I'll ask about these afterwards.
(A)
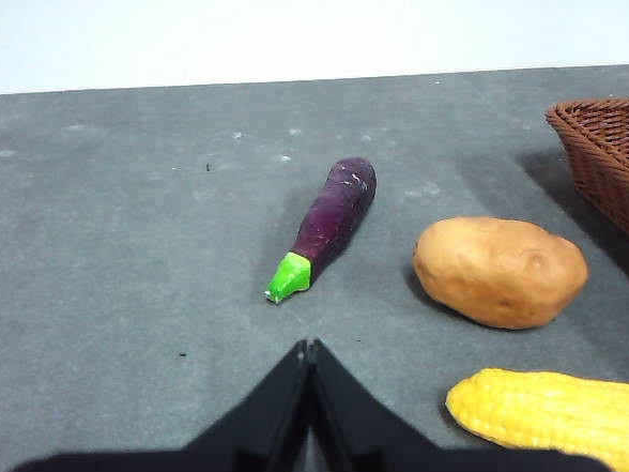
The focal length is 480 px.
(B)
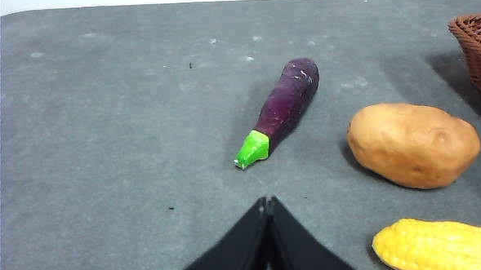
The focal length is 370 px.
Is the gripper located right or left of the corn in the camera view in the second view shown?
left
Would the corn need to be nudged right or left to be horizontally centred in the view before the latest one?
left
